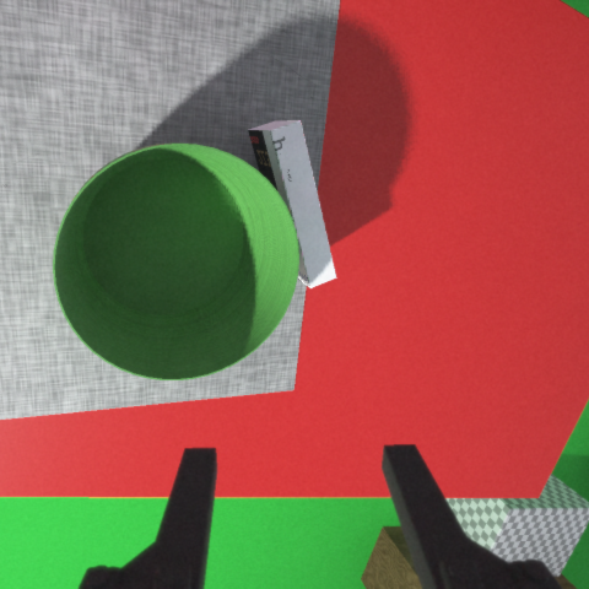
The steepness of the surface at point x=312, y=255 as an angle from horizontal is 0°.
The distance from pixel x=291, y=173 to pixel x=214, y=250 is 0.10 m.
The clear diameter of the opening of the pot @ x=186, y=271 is 0.16 m.
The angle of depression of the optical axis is 60°.
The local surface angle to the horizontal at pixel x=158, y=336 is 78°.
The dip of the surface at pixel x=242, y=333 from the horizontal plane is 86°.
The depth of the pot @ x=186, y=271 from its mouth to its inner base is 0.09 m.
